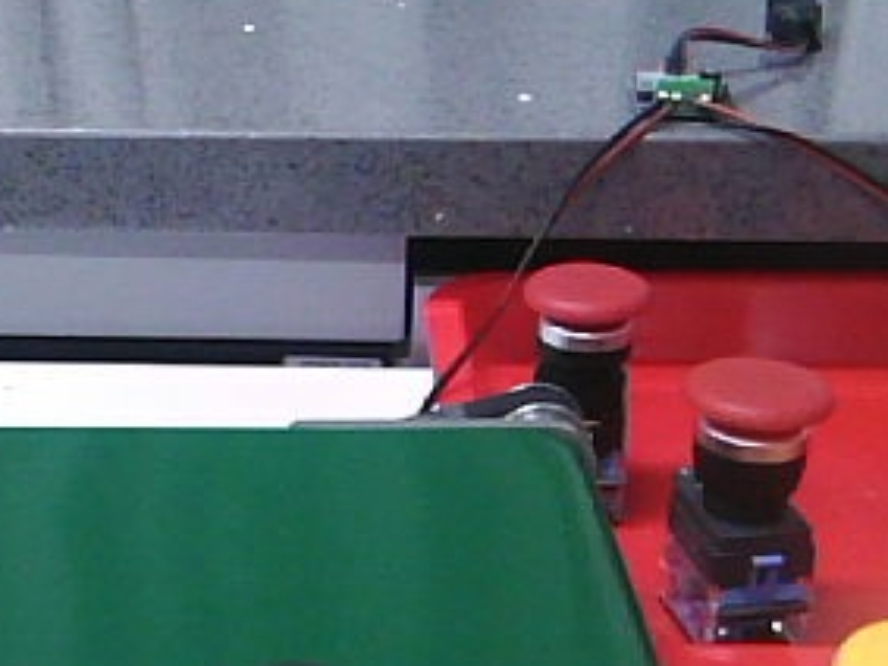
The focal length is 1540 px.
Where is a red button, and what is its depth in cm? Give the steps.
Pixel: (745, 394)
Opposite edges: (691, 398), (833, 398)
Size in the image = 833 - 691 = 142 px
True size ~ 3.5 cm
Depth = focal length * true size / size in the image = 1540 * 3.5 / 142 = 38.0 cm
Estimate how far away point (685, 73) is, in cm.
60.5
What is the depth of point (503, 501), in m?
0.37
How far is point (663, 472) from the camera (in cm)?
52.0
